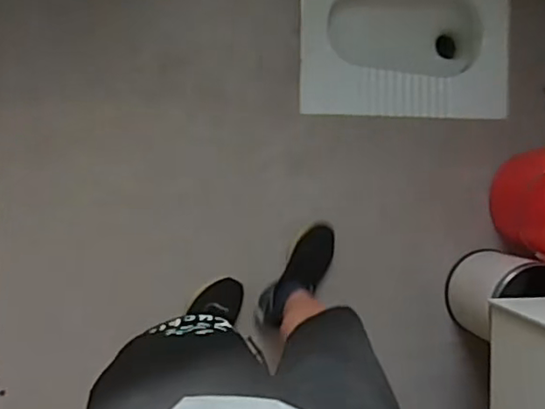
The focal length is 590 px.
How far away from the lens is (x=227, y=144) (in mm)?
1483

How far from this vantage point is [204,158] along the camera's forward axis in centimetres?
147.8

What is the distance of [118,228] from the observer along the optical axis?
1438 millimetres

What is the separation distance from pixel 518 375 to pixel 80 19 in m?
1.264

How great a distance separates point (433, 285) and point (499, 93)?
1.780 feet

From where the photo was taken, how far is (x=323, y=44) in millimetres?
1478

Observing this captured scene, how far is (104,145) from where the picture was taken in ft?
4.760

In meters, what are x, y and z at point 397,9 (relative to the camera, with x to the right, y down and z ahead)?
(0.346, -0.537, 1.587)

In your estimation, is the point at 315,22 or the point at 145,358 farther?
the point at 315,22

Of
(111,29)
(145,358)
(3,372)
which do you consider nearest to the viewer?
(145,358)

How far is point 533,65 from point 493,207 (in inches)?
18.09

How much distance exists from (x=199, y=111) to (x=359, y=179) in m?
0.447

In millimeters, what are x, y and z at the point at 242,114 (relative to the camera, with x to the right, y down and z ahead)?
(-72, -227, 1481)

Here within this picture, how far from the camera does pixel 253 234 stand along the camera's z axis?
4.846ft

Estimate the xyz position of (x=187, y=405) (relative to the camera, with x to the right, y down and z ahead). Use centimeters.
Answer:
(-6.6, 15.8, 47.2)

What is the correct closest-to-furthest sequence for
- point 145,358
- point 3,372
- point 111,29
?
point 145,358 → point 3,372 → point 111,29

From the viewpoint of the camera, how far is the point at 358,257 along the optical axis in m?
1.560

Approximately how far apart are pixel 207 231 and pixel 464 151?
0.701 m

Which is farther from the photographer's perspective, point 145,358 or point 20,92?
point 20,92

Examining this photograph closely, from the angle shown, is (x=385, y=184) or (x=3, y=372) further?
(x=385, y=184)

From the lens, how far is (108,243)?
4.697 feet

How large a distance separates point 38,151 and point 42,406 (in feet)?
1.865

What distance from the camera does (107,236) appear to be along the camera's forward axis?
1.433 m
